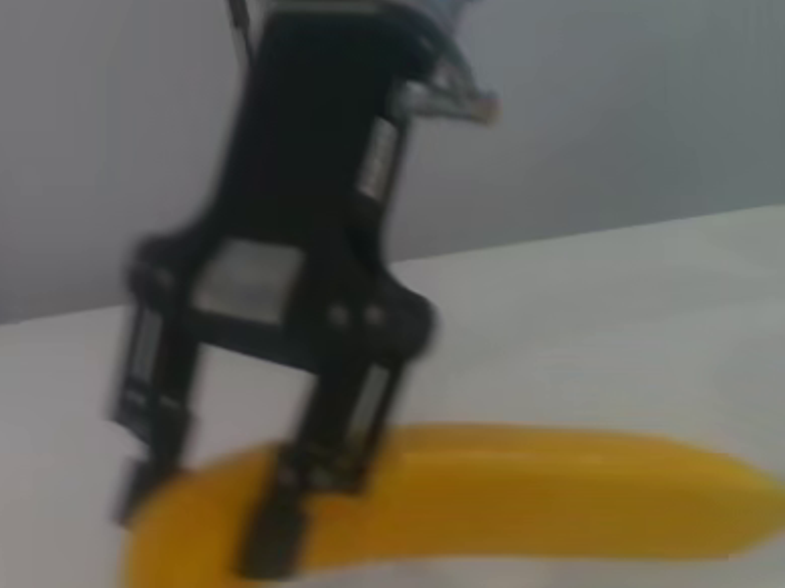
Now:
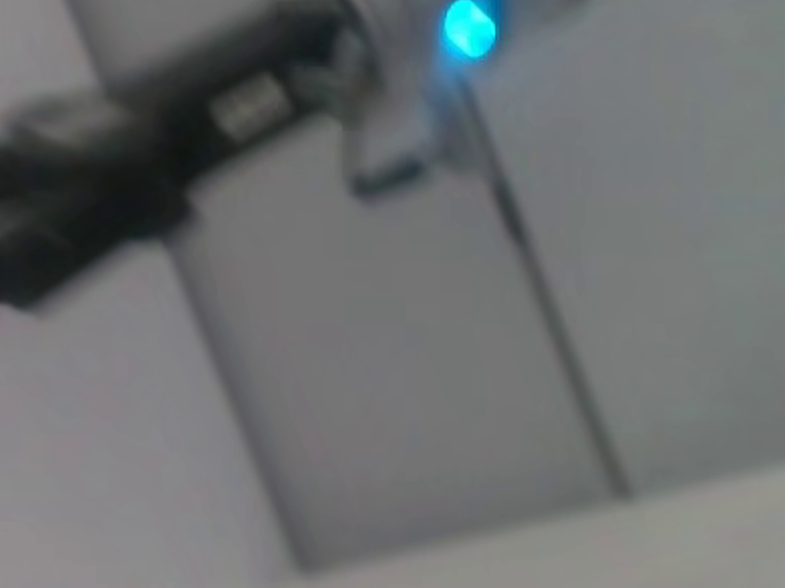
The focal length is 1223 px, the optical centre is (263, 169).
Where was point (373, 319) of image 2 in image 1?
[104, 108]
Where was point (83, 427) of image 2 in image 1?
out of view
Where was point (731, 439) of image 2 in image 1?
[423, 250]
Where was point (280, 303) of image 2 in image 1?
[10, 81]
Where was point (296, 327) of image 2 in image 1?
[24, 108]
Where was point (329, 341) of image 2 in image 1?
[56, 125]
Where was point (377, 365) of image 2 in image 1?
[103, 154]
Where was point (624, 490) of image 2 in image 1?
hidden
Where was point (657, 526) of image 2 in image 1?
hidden
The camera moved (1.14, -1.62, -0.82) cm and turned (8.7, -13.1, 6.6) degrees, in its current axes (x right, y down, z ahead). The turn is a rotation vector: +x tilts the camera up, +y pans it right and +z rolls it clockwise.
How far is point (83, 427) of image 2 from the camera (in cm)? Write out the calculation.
Same point in image 1: out of view, so can't triangulate
Estimated depth ≈ 77.8 cm
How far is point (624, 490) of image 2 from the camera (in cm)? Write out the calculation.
Same point in image 1: hidden, so can't triangulate
Estimated depth ≈ 80.9 cm
